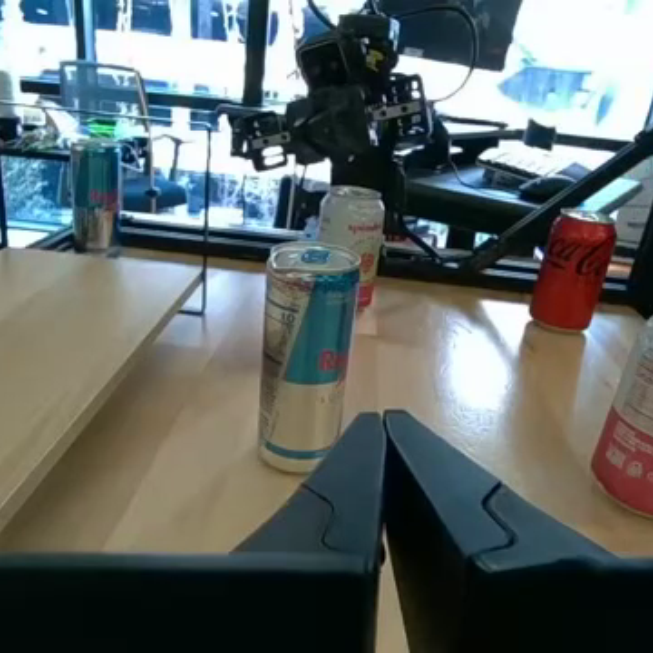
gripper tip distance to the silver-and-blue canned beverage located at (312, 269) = 0.21 metres
